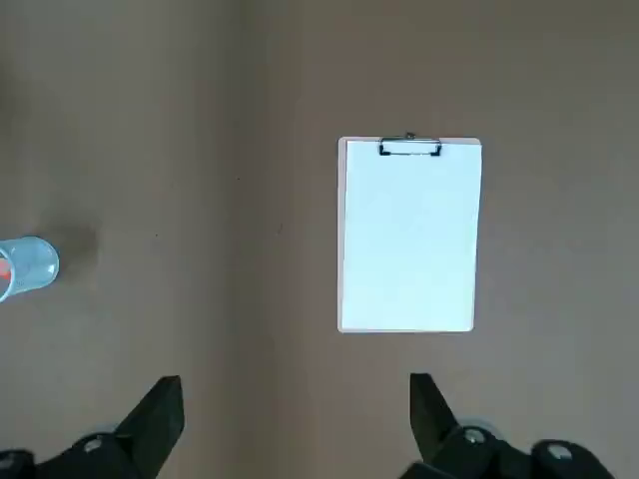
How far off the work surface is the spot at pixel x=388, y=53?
Approx. 0.0 inches.
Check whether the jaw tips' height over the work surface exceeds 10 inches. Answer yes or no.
Yes.
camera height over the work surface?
Approx. 23.9 inches.
